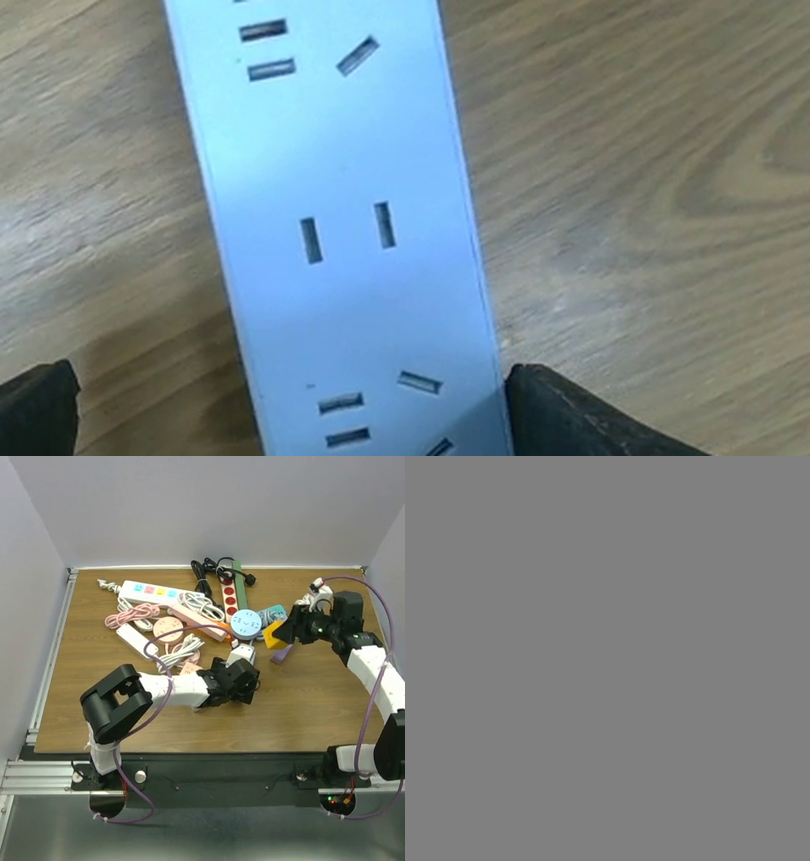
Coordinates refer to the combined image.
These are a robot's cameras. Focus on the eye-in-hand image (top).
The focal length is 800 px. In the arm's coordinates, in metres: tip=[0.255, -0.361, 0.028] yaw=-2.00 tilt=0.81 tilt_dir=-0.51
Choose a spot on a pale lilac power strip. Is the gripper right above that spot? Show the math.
Pale lilac power strip: at (347, 241)
Going straight down, the gripper lands at: (289, 380)
Gap right in the image ~ 0.009 m
Gap up in the image ~ 0.026 m
Image right, in the arm's axes = (cos(yaw), sin(yaw)) = (cos(-2.00), sin(-2.00)) = (-0.416, -0.909)
Image up, in the arm's axes = (-sin(yaw), cos(yaw)) = (0.909, -0.416)
Move = gap right * image right + gap up * image up = 0.009 * (-0.416, -0.909) + 0.026 * (0.909, -0.416) = (0.020, -0.019) m
Goal = tip + move = (0.255, -0.361) + (0.020, -0.019) = (0.275, -0.380) m
Length of the move = sqrt(0.020**2 + (-0.019)**2) = 0.028 m
Lined up (within 0.02 m)? 0.028 >= 0.02, so no
